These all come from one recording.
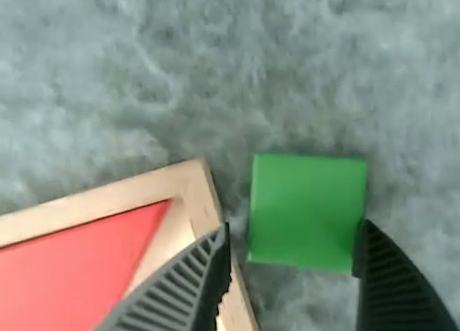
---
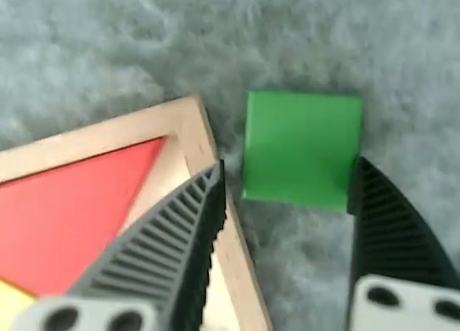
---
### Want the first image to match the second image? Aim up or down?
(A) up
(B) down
(B)

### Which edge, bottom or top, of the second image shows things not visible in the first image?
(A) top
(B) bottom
(B)

